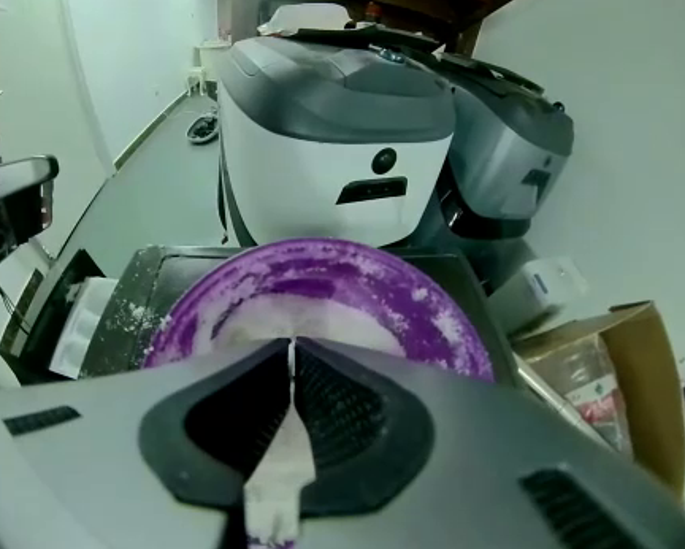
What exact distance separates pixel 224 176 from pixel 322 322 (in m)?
0.504

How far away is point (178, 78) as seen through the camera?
217.2cm

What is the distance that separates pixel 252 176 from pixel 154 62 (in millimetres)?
3168

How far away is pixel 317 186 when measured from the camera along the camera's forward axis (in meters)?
0.397

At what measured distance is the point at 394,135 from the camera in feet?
1.187

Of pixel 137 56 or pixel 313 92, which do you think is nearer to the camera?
pixel 313 92

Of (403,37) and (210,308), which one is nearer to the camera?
(210,308)

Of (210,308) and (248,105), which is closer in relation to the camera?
(210,308)

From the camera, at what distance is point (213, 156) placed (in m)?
1.783

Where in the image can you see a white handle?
[275,483]

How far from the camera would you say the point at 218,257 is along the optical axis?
29.4 cm

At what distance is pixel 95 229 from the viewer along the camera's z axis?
44.29 inches

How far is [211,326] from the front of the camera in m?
0.131

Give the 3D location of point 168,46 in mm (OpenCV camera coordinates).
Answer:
(-2169, -2892, 1646)

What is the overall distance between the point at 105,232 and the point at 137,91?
5.643ft

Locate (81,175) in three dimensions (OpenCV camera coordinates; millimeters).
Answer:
(-1970, -651, 1038)

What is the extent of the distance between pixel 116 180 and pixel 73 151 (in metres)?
0.500

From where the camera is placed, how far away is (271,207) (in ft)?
1.401
